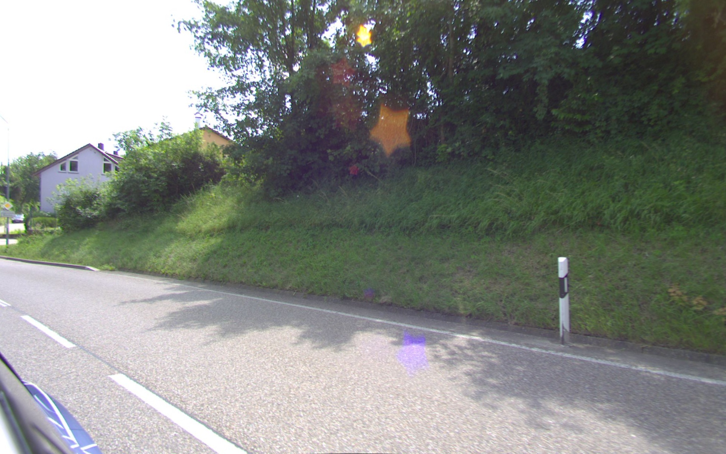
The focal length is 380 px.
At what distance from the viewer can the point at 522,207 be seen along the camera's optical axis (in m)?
7.38

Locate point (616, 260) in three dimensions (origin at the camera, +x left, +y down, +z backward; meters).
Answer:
(-3.91, 0.50, -5.68)

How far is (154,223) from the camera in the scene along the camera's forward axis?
17.4 m

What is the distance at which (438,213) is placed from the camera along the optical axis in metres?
8.45

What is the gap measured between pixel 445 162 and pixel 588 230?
190 inches

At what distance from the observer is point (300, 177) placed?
14779mm

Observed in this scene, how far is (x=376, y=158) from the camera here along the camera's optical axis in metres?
11.3

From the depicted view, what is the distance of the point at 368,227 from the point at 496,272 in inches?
151

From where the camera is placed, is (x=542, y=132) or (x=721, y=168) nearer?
(x=721, y=168)

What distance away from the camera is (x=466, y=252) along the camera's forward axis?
7.32m

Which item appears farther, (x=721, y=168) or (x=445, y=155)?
(x=445, y=155)

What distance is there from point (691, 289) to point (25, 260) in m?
26.0

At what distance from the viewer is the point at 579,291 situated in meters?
5.63

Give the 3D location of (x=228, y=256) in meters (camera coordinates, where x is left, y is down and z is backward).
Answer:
(3.99, 0.91, -11.63)

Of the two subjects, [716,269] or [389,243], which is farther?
[389,243]

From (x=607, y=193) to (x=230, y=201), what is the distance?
13152 mm

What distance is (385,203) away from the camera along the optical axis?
10075 mm

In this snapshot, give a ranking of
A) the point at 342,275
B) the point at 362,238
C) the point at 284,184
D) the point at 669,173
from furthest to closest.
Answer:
the point at 284,184 > the point at 362,238 > the point at 342,275 > the point at 669,173

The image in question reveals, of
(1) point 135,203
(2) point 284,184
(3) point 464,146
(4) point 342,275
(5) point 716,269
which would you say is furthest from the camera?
(1) point 135,203

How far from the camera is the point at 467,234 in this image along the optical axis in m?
7.74

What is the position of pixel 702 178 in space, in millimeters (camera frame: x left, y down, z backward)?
(-5591, -744, -6110)

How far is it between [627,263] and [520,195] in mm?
2666

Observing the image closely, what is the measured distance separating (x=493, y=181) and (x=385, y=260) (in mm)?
3132
